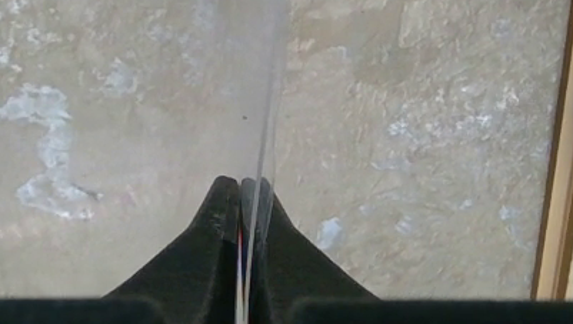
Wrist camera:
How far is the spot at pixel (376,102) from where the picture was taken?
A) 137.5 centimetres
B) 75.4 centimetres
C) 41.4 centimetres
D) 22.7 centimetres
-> D
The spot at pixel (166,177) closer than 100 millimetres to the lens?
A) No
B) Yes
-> A
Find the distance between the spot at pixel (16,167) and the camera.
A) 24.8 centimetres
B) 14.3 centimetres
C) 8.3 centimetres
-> A
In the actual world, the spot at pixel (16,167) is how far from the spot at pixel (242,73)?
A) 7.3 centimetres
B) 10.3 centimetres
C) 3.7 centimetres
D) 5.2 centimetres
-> B
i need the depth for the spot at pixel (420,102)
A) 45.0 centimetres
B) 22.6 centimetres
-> B
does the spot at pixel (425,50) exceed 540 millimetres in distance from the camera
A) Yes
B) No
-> B
